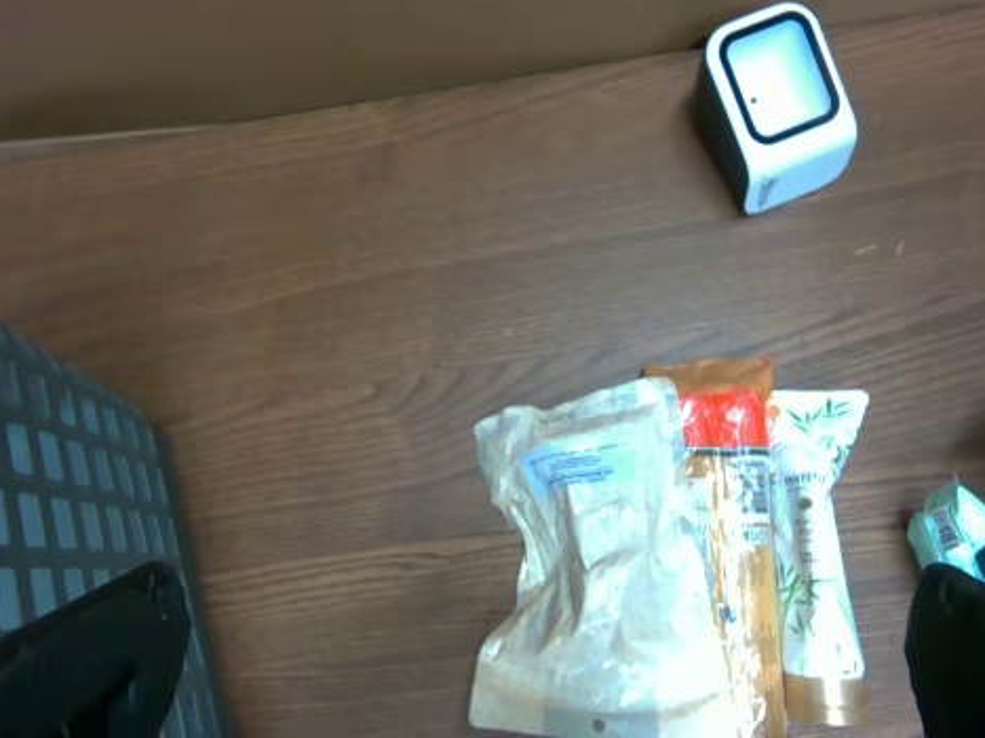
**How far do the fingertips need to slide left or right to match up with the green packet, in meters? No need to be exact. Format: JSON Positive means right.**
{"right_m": 0.27}

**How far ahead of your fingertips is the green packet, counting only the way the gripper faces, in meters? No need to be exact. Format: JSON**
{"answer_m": 0.27}

